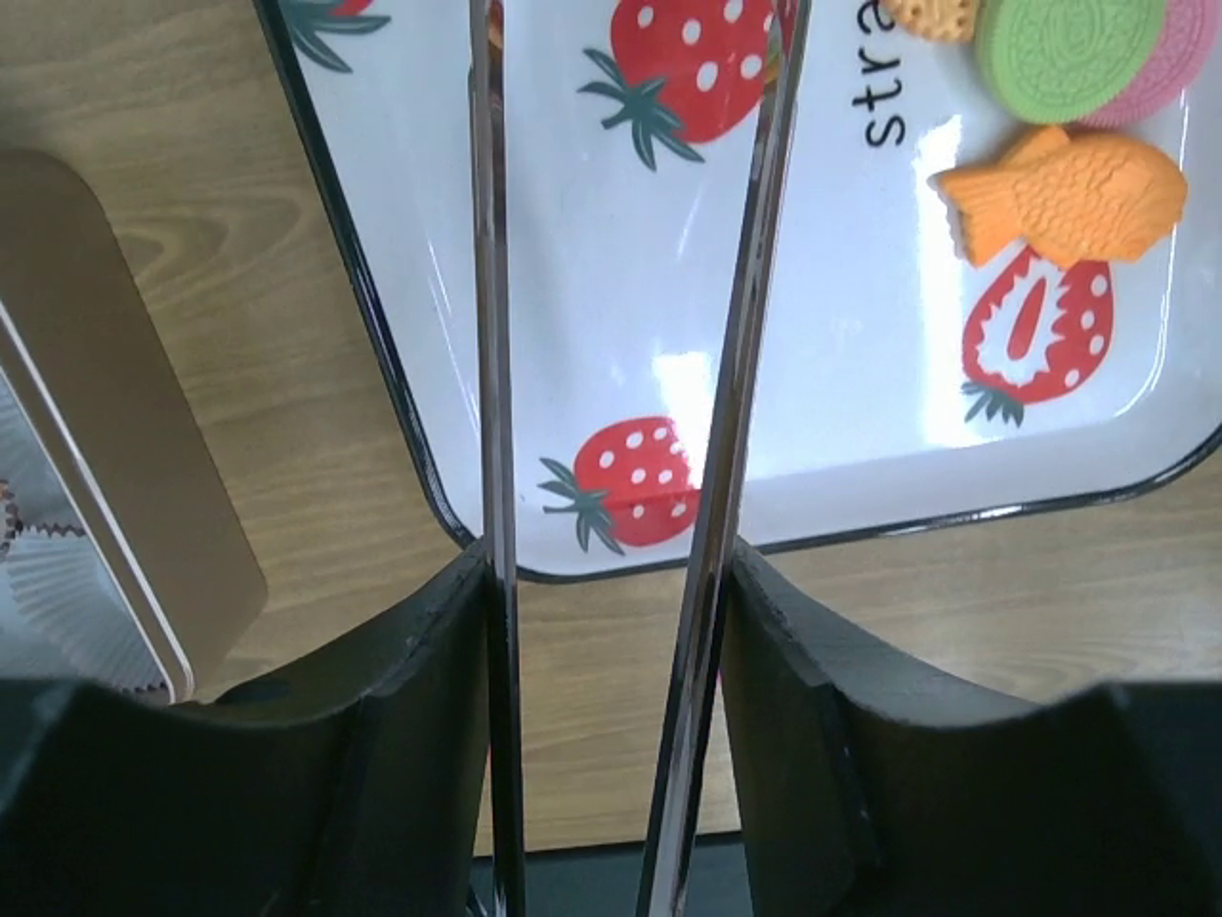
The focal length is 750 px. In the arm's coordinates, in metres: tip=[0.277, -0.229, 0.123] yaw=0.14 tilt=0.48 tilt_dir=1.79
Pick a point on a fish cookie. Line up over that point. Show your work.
Fish cookie: pixel (1093, 195)
Where the gripper would land: (625, 389)
Error right in the image ≈ 0.129 m
Error up in the image ≈ 0.062 m
Image right, in the arm's axes = (cos(yaw), sin(yaw)) = (cos(0.14), sin(0.14)) = (0.990, 0.140)
Image up, in the arm's axes = (-sin(yaw), cos(yaw)) = (-0.140, 0.990)
Move = error right * image right + error up * image up = 0.129 * (0.990, 0.140) + 0.062 * (-0.140, 0.990) = (0.119, 0.079) m
New position = tip + move = (0.277, -0.229) + (0.119, 0.079) = (0.396, -0.150) m
Distance to move = sqrt(0.119^2 + 0.079^2) = 0.143 m
Already lined up (within 0.02 m)? 0.143 >= 0.02, so no
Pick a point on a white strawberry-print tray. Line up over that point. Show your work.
White strawberry-print tray: pixel (936, 390)
Where the gripper would land: (625, 389)
Error right in the image ≈ 0.102 m
Error up in the image ≈ 0.000 m
Image right, in the arm's axes = (cos(yaw), sin(yaw)) = (cos(0.14), sin(0.14)) = (0.990, 0.140)
Image up, in the arm's axes = (-sin(yaw), cos(yaw)) = (-0.140, 0.990)
Move = error right * image right + error up * image up = 0.102 * (0.990, 0.140) + 0.000 * (-0.140, 0.990) = (0.101, 0.014) m
New position = tip + move = (0.277, -0.229) + (0.101, 0.014) = (0.378, -0.215) m
Distance to move = sqrt(0.101^2 + 0.014^2) = 0.102 m
Already lined up (within 0.02 m)? 0.102 >= 0.02, so no
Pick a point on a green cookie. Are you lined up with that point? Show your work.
Green cookie: pixel (1054, 58)
Where the gripper would land: (625, 389)
Error right in the image ≈ 0.110 m
Error up in the image ≈ 0.095 m
Image right, in the arm's axes = (cos(yaw), sin(yaw)) = (cos(0.14), sin(0.14)) = (0.990, 0.140)
Image up, in the arm's axes = (-sin(yaw), cos(yaw)) = (-0.140, 0.990)
Move = error right * image right + error up * image up = 0.110 * (0.990, 0.140) + 0.095 * (-0.140, 0.990) = (0.096, 0.109) m
New position = tip + move = (0.277, -0.229) + (0.096, 0.109) = (0.373, -0.120) m
Distance to move = sqrt(0.096^2 + 0.109^2) = 0.145 m
Lined up (within 0.02 m)? 0.145 >= 0.02, so no
